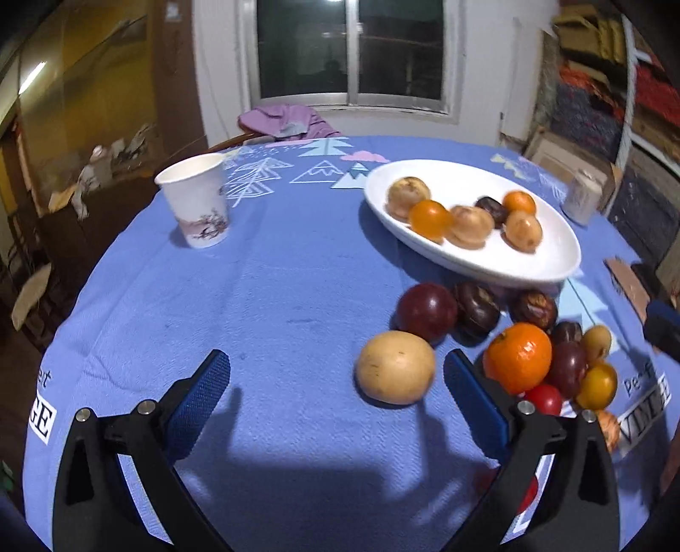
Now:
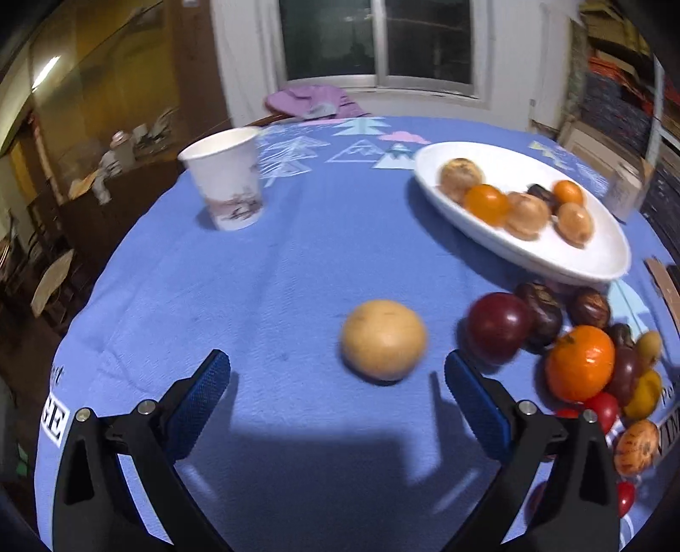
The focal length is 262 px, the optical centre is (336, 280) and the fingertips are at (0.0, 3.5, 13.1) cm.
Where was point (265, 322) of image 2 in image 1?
[227, 328]
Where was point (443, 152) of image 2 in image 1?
[394, 171]
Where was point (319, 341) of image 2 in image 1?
[273, 342]
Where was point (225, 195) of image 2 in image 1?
[194, 216]
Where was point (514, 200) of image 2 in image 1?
[456, 213]
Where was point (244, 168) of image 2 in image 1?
[212, 190]
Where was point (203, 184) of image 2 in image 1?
[176, 205]
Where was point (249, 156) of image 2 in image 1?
[218, 179]
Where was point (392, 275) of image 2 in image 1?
[339, 285]
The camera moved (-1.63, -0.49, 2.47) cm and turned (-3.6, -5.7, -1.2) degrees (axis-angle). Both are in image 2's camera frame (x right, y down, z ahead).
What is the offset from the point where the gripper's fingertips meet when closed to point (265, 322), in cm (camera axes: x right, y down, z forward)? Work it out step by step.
Match in image 1: (227, 328)
Lens distortion: too large to triangulate
Depth ~ 15.7 cm
Right of the camera ~ -4.4 cm
Down from the camera ~ 2.7 cm
From the fingertips = (right, down, depth) - fingertips = (-4.4, 2.7, 15.7) - (0.0, 3.5, 13.1) = (-4.4, -0.8, 2.6) cm
Would closing now pinch that exact spot? no
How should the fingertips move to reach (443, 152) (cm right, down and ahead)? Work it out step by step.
Match in image 1: (394, 171)
Lens distortion: too large to triangulate
Depth ~ 26.7 cm
Right of the camera ~ 12.8 cm
Down from the camera ~ -15.2 cm
From the fingertips = (right, down, depth) - fingertips = (12.8, -15.2, 26.7) - (0.0, 3.5, 13.1) = (12.8, -18.7, 13.6) cm
Would closing now pinch that exact spot? no
